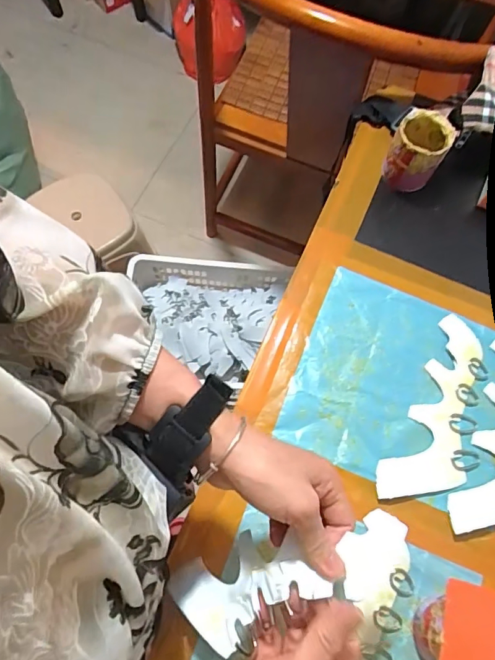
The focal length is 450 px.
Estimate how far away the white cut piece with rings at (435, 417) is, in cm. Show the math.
Edge pixels: (461, 319), (382, 501)
Physical size ≈ 21.7 cm
Size in the image = sqrt((461 - 382)^2 + (501 - 319)^2) = 198 px
Depth = focal length * physical size / size in the image = 450 * 21.7 / 198 = 49.3 cm
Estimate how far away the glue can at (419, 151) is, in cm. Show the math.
Edge pixels: (440, 112), (390, 187)
Physical size ≈ 11.5 cm
Size in the image = sqrt((440 - 390)^2 + (187 - 112)^2) = 90 px
Depth = focal length * physical size / size in the image = 450 * 11.5 / 90 = 57.5 cm
